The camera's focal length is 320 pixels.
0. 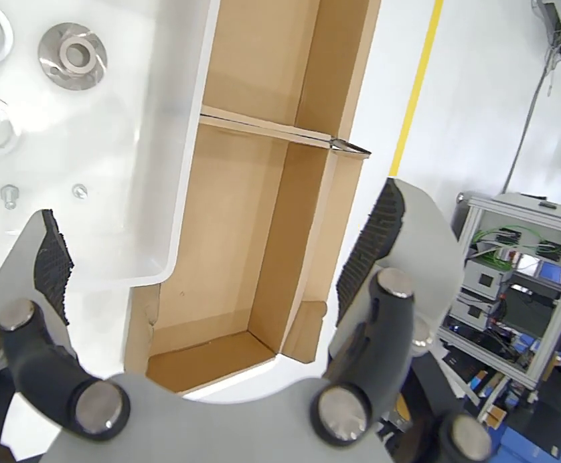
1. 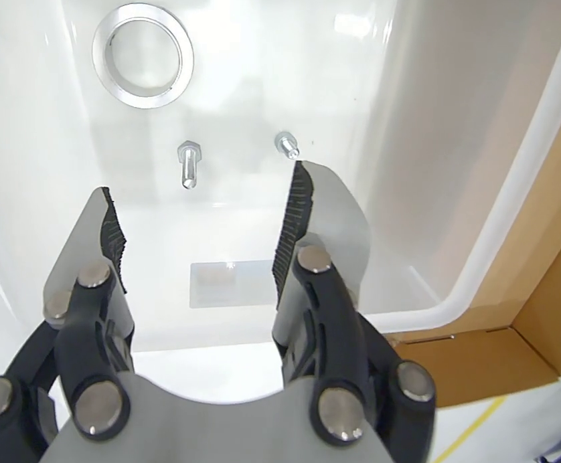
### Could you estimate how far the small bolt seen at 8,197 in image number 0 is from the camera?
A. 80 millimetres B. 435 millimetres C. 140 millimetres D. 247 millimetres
D

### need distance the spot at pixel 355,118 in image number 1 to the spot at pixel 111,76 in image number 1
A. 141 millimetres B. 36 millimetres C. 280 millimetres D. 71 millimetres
A

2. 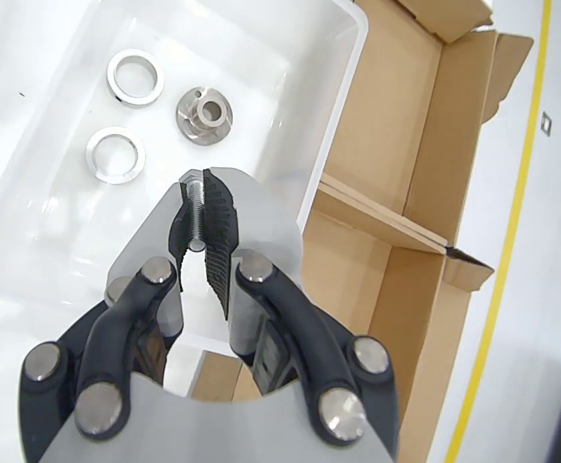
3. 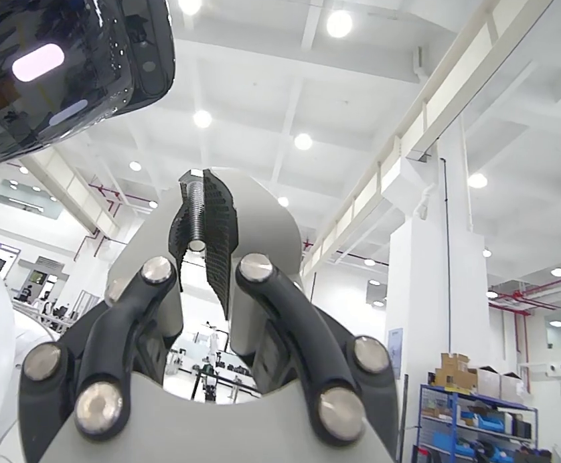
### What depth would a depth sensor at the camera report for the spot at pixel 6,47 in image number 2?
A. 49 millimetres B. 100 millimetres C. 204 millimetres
C

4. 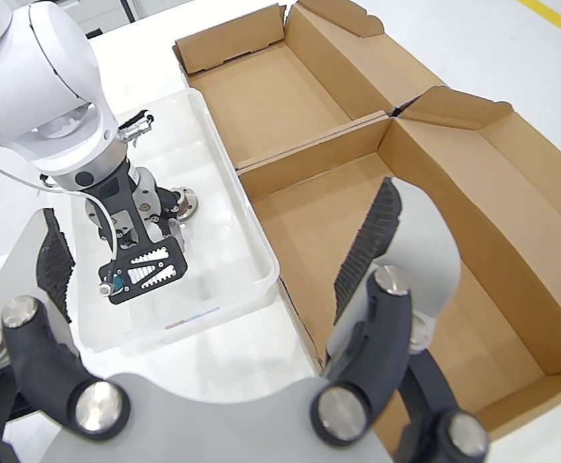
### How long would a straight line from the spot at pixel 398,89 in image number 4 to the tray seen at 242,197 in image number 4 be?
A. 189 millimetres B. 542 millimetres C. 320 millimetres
C

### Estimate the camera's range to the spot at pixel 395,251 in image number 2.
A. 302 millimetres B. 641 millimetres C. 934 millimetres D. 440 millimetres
D

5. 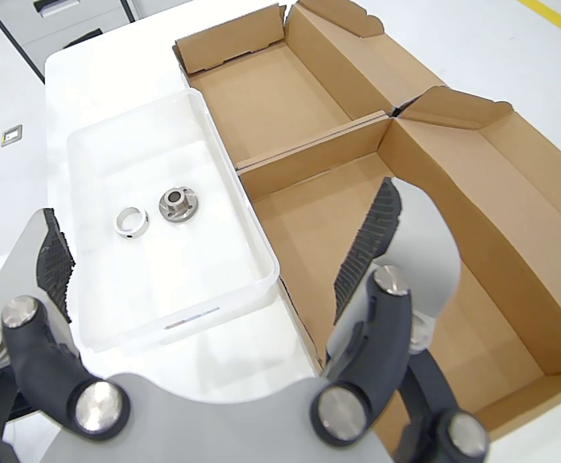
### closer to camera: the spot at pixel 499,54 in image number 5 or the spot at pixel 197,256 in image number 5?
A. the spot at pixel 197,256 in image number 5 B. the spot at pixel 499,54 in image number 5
A

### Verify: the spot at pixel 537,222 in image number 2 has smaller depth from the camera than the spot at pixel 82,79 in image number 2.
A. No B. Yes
A

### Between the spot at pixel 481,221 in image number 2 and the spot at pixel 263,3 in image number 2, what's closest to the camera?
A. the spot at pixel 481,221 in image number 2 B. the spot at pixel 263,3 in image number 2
B

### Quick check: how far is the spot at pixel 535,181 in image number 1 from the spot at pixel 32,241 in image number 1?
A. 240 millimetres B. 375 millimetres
B

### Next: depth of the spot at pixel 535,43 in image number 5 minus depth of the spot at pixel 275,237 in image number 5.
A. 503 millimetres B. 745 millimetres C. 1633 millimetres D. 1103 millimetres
D

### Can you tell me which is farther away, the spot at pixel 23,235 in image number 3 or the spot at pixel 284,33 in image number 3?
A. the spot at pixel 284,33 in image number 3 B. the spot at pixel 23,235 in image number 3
B

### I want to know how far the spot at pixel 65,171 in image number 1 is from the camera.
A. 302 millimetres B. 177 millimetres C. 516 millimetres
B

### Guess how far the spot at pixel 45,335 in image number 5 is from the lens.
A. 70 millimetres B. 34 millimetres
A

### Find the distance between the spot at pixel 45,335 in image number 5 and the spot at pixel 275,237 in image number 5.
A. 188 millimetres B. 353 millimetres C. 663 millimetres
B

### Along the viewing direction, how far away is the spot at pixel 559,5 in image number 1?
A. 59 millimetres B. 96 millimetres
B

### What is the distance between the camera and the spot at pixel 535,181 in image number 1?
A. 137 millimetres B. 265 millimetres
B

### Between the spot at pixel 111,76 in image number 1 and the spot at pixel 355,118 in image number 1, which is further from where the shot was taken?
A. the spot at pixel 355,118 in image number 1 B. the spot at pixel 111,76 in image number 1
A

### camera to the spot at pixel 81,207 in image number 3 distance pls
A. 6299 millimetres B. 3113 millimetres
A

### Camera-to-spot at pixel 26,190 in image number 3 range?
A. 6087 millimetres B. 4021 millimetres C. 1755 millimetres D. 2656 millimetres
A

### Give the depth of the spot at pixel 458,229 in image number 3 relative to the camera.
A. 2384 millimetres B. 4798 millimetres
B

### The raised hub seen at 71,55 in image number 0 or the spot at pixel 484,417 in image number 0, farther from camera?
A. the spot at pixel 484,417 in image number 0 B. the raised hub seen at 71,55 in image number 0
A

